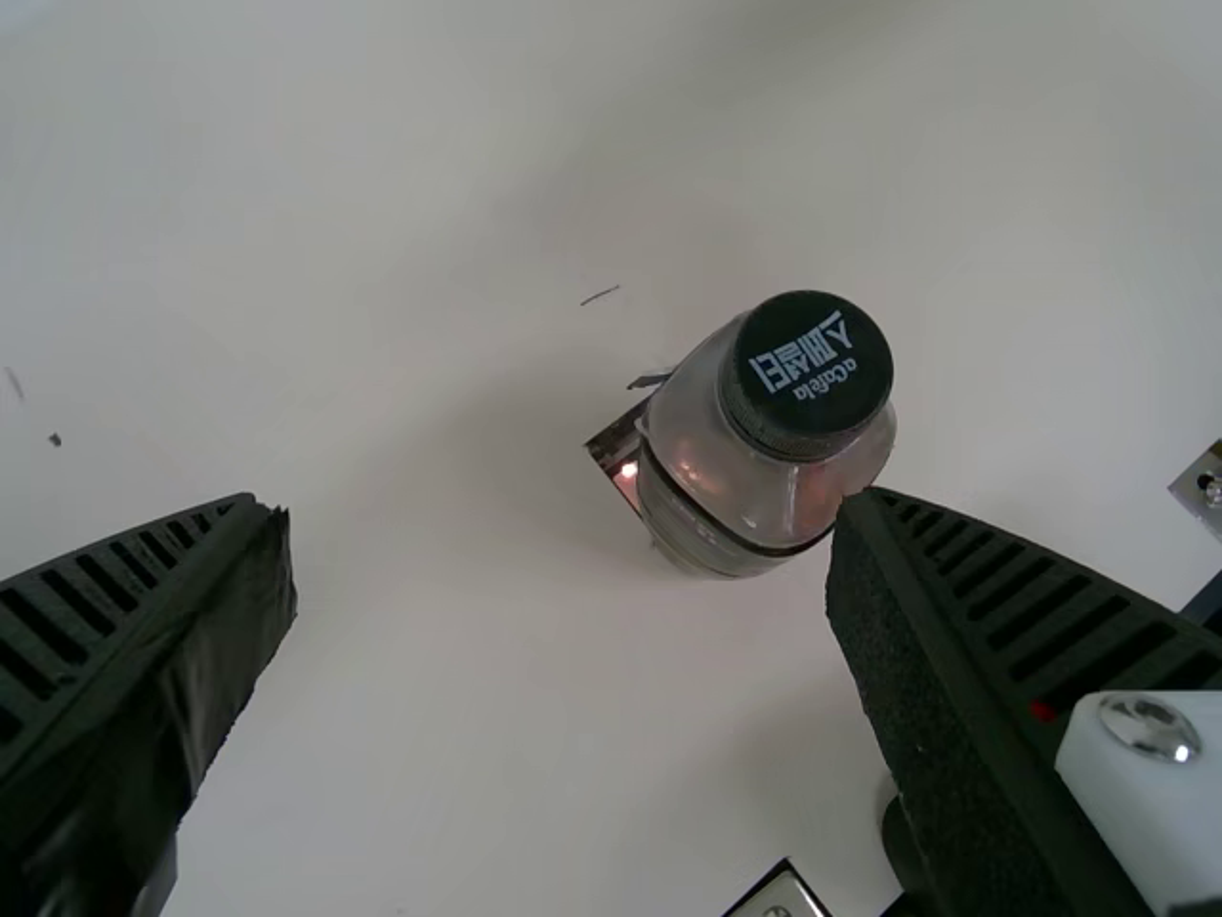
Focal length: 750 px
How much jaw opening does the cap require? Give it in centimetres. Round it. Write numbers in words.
four centimetres

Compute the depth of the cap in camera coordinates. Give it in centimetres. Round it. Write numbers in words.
eighteen centimetres

